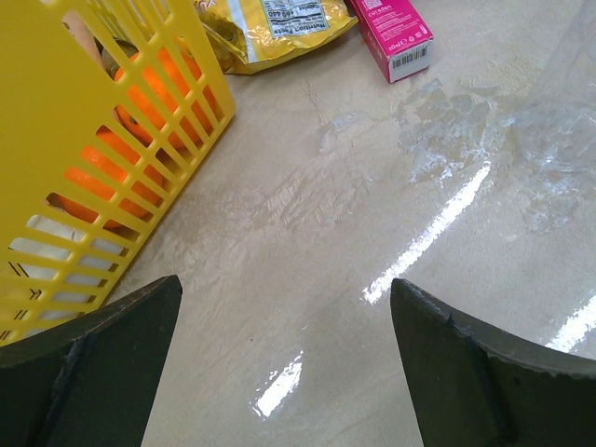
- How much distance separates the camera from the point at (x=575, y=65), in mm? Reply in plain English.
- The range from the camera to the point at (x=575, y=65) is 267 mm.
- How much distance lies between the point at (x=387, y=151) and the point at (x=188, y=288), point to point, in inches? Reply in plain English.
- The distance of the point at (x=387, y=151) from the point at (x=188, y=288) is about 7.4 in.
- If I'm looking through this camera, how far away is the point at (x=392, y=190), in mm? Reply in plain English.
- The point at (x=392, y=190) appears at a camera distance of 271 mm.
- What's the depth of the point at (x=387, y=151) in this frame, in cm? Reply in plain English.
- Seen from the camera, the point at (x=387, y=151) lies at a depth of 28.1 cm.
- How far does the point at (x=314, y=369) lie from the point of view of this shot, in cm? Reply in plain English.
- The point at (x=314, y=369) lies at roughly 24.6 cm from the camera.
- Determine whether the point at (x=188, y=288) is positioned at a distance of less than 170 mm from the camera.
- No
